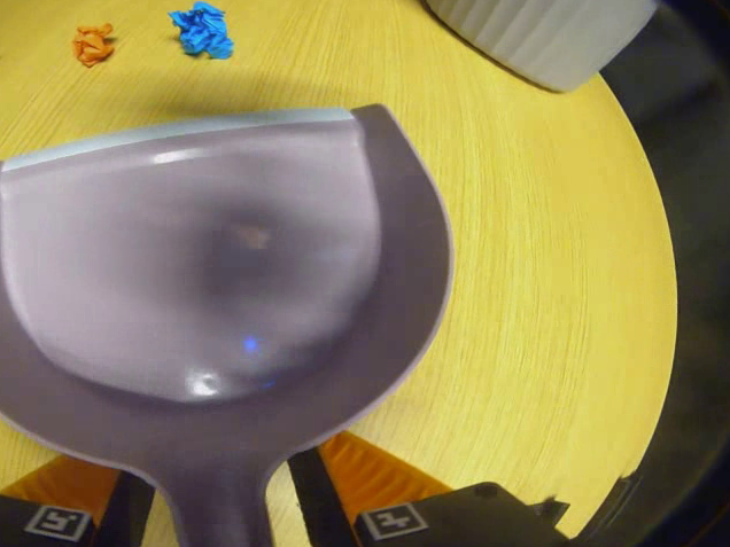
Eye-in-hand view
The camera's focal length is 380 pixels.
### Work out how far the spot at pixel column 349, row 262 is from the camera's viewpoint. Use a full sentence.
Relative to the camera, the spot at pixel column 349, row 262 sits at a depth of 7.0 in.

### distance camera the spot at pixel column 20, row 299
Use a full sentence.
Relative to the camera, the spot at pixel column 20, row 299 sits at a depth of 4.5 in.

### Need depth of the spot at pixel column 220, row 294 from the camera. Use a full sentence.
From the look of it, the spot at pixel column 220, row 294 is 6.0 in from the camera.

